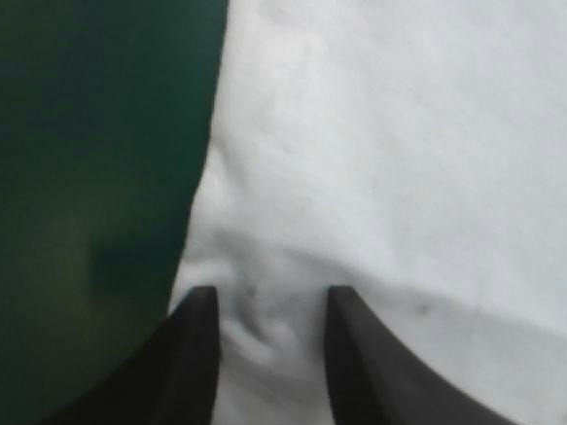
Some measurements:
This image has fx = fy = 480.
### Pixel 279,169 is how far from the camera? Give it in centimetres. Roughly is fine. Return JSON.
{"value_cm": 11}

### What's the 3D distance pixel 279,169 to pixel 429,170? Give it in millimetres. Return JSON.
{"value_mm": 35}

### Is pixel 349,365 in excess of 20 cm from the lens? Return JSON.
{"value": false}

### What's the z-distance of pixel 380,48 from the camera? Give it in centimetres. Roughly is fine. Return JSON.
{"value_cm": 11}

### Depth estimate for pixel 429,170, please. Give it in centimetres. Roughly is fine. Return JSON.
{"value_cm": 11}

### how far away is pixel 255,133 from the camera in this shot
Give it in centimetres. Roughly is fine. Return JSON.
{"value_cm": 11}

